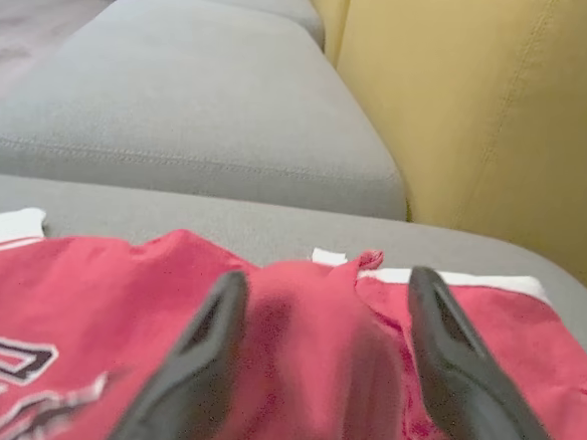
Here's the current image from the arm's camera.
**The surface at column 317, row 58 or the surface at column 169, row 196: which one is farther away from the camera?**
The surface at column 317, row 58.

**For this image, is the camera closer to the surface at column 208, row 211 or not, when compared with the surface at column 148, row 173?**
Yep.

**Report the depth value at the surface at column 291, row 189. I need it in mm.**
~656 mm.

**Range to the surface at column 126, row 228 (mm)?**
~376 mm.

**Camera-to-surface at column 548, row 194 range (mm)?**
~585 mm.

